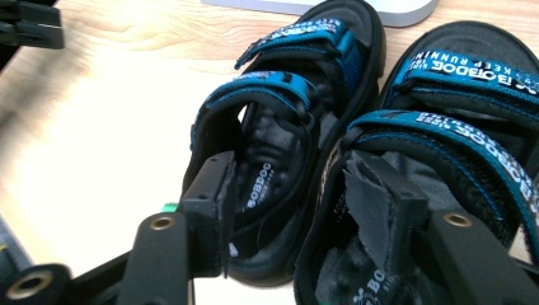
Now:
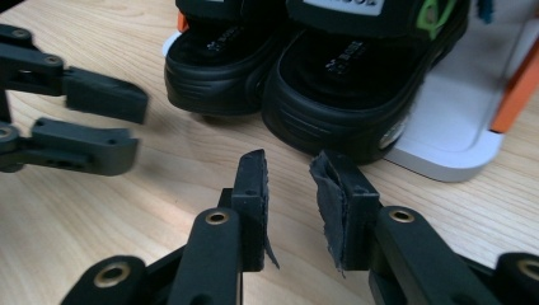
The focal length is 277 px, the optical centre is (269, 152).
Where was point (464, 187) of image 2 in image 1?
[419, 28]
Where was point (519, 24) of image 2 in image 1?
out of view
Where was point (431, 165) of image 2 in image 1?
[393, 17]
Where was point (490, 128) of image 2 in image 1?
out of view
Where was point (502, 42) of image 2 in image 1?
out of view
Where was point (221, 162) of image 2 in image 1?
hidden
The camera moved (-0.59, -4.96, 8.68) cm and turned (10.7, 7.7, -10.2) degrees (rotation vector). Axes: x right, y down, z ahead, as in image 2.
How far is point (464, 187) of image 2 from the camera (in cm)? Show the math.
Match in image 1: (419, 28)
Lens distortion: small
With the camera's turn undone = (419, 28) rotated by (-10.7, -7.7, 10.2) degrees = (380, 113)
Disparity in x = 380 - 464 = -84 px
Pixels from centre = 380 - 269 = 111 px
Depth = (focal length · move right - pixels from centre · move ahead) / disparity = (277 · (-0.59) - 111 · 8.68) / (-84) = (-163.43 - 963.48) / (-84) = -1126.91 / (-84) = 13.4 cm
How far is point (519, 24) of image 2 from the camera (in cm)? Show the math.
Match in image 1: out of view, so can't triangulate
Estimated depth ≈ 18.0 cm
